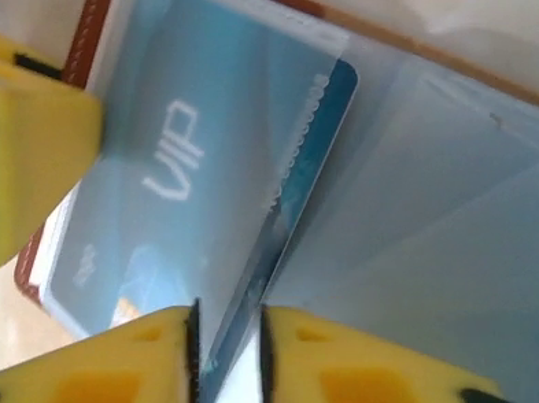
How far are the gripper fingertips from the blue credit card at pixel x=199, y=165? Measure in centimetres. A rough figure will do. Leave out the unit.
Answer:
3
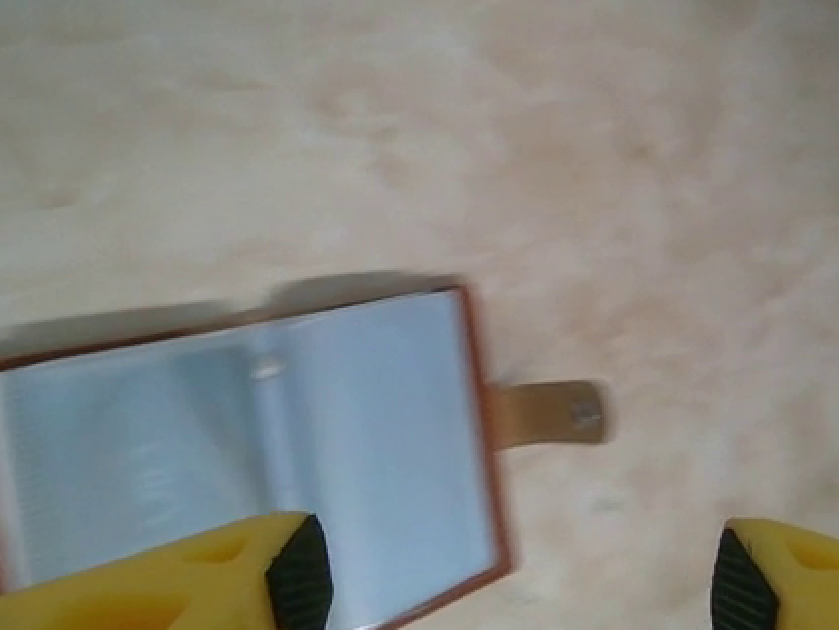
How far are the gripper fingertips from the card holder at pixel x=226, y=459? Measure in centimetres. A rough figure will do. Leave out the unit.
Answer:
14
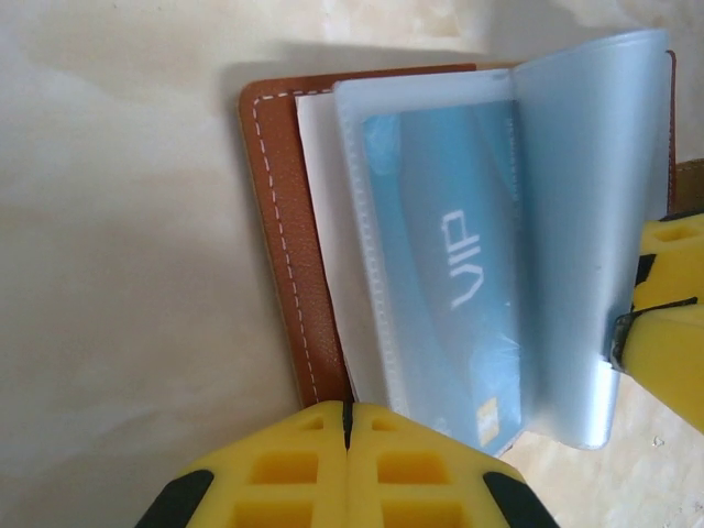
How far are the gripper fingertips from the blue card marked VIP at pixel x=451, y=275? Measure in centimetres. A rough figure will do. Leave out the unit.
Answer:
4
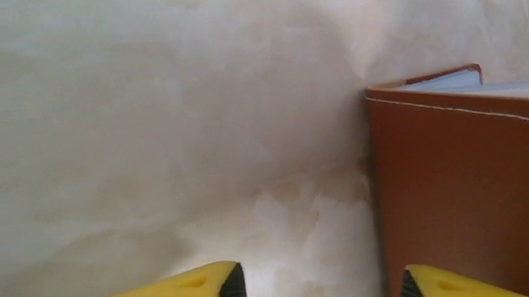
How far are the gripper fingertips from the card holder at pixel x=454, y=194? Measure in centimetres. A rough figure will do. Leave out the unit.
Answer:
4
